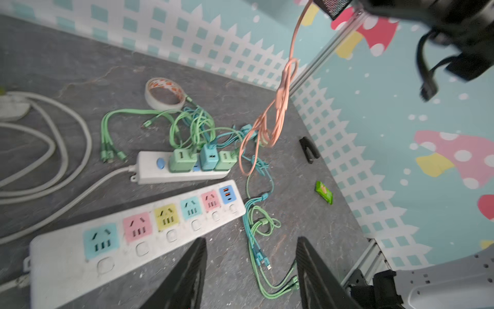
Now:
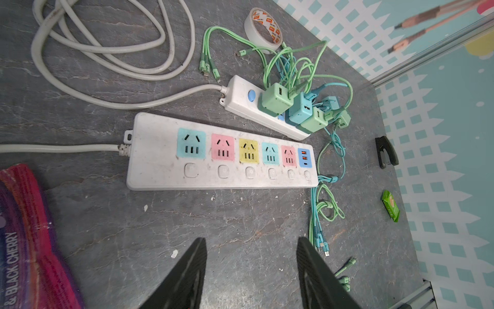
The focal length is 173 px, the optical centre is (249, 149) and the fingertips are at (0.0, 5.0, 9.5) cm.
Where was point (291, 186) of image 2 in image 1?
[218, 226]
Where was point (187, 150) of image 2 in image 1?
[97, 248]
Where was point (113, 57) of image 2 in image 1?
out of view
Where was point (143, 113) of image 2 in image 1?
[38, 236]
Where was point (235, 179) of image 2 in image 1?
[156, 249]
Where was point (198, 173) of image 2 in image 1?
[114, 264]
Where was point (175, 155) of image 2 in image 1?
[84, 260]
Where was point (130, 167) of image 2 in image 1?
[33, 297]
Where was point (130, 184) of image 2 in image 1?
out of view
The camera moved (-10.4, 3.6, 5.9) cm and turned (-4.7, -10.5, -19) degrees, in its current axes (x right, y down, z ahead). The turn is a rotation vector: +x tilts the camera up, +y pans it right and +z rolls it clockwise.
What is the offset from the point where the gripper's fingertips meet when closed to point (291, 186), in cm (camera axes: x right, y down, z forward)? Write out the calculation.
Match in image 1: (218, 226)
Lens distortion: small
Corrected for the turn = (218, 226) rotated by (4.7, 10.5, 19) degrees = (230, 200)
Shift in x = 230 − 291 = -61 px
Pixels from centre = 230 − 249 = -19 px
Depth = (focal length × move right − pixels from centre × move ahead) ÷ shift = (173 × (-10.4) − (-19) × 5.9) ÷ (-61) = (-1799.2 − (-112.1)) ÷ (-61) = -1687.1 ÷ (-61) = 27.7 cm
Right of the camera ≈ 6.7 cm
Down from the camera ≈ 5.5 cm
From the fingertips = (right, down, depth) − fingertips = (6.7, 5.5, 27.7) − (0.0, 5.0, 9.5) = (6.7, 0.5, 18.2) cm
Between the fingers? no
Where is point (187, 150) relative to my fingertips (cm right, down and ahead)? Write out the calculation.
Match in image 1: (97, 248)
Lens distortion: small
Corrected for the turn = (97, 248) rotated by (4.7, 10.5, 19) degrees = (132, 178)
Shift in x = 132 − 187 = -55 px
Pixels from centre = 132 − 249 = -117 px
Depth = (focal length × move right − pixels from centre × move ahead) ÷ shift = (173 × (-10.4) − (-117) × 5.9) ÷ (-55) = (-1799.2 − (-690.3)) ÷ (-55) = -1108.9 ÷ (-55) = 20.2 cm
Right of the camera = (x − centre x) × depth ÷ focal length = (187 − 249) × 20.2 ÷ 173 = -7.2 cm
Down from the camera = (y − centre y) × depth ÷ focal length = (150 − 149) × 20.2 ÷ 173 = 0.1 cm
From the fingertips = (right, down, depth) − fingertips = (-7.2, 0.1, 20.2) − (0.0, 5.0, 9.5) = (-7.2, -4.9, 10.7) cm
Between the fingers? no
